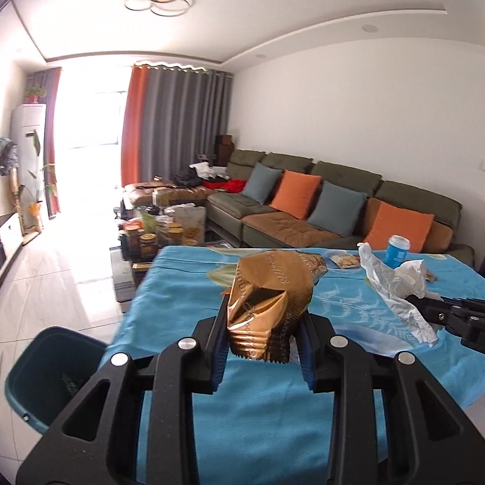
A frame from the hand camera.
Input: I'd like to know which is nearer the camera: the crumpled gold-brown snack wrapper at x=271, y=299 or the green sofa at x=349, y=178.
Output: the crumpled gold-brown snack wrapper
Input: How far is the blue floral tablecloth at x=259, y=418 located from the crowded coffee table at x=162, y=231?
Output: ~103.0 cm
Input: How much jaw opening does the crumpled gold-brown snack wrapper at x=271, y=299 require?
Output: ~3.2 cm
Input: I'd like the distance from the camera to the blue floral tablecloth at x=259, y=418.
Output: ~17.0 cm
